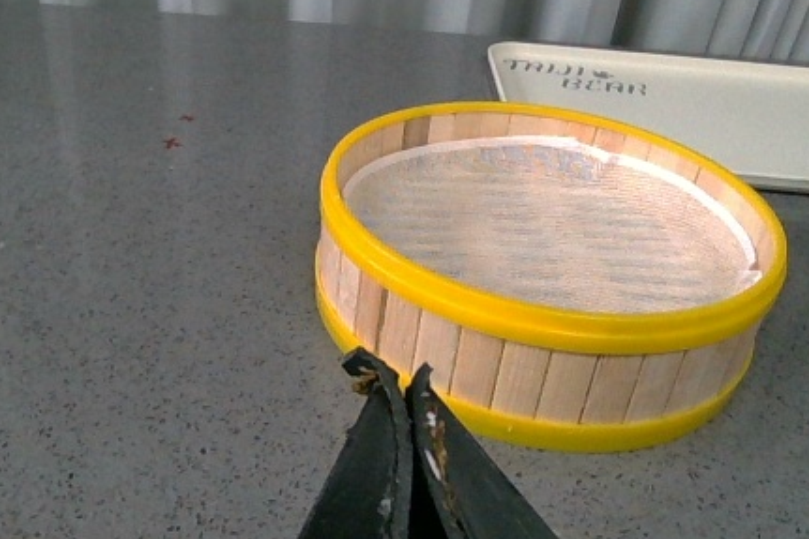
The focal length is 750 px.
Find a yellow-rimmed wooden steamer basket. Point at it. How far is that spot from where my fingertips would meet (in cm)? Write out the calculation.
Where the fingertips would meet: pixel (387, 410), depth ≈ 10.2 cm
Yellow-rimmed wooden steamer basket: pixel (595, 361), depth ≈ 28.1 cm
Forward = object depth - fingertip depth = 28.1 - 10.2 = 17.9 cm
Right of the fingertips ≈ 9.4 cm
Down from the fingertips ≈ 2.0 cm
Straight-line distance = √(forward² + right² + down²) = √(17.9² + 9.4² + 2.0²) = 20.3 cm
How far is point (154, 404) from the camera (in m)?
0.315
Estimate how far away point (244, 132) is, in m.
0.566
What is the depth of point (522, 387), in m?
0.292
